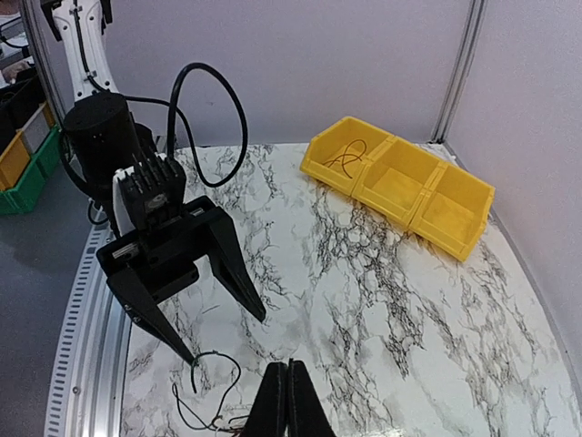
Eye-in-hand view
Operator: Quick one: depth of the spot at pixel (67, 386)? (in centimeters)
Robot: 33
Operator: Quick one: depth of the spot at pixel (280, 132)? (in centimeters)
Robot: 79
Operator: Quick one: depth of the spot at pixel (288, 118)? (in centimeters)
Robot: 76
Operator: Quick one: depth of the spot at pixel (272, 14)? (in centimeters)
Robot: 57
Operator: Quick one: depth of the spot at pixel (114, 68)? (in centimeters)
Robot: 60
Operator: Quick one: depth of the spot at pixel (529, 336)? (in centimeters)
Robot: 39
